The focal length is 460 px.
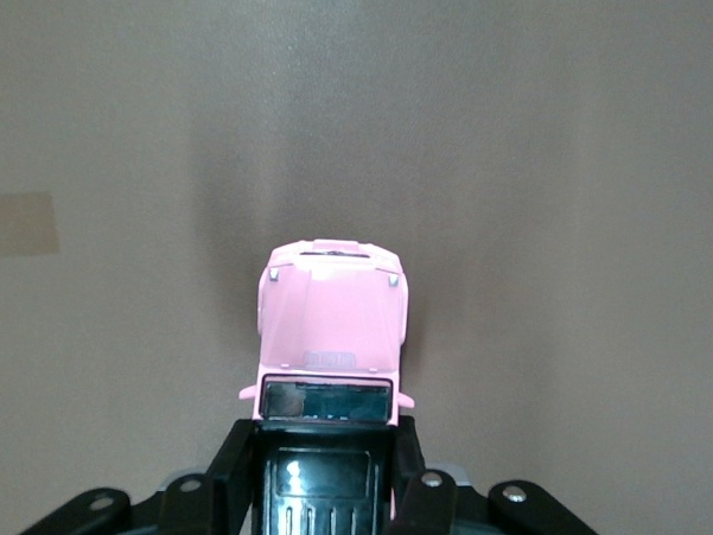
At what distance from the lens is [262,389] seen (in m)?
0.14

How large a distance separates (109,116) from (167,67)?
0.03m

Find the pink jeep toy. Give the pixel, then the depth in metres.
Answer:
(332,322), 0.142 metres

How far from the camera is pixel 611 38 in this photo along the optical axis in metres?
0.17

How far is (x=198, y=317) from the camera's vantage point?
0.587 ft

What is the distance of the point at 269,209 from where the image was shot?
6.85 inches

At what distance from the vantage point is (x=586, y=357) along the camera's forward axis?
0.18 m

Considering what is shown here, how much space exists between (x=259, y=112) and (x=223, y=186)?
31 mm

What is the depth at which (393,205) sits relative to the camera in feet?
0.57

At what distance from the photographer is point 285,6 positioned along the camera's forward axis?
164mm

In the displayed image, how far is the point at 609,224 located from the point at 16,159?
0.23 meters

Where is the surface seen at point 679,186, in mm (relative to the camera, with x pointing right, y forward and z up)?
(125, 177, 31)

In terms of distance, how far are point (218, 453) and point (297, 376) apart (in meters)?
0.03

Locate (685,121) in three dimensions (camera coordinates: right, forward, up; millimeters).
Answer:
(124, 173, 55)

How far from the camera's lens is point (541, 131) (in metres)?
0.17
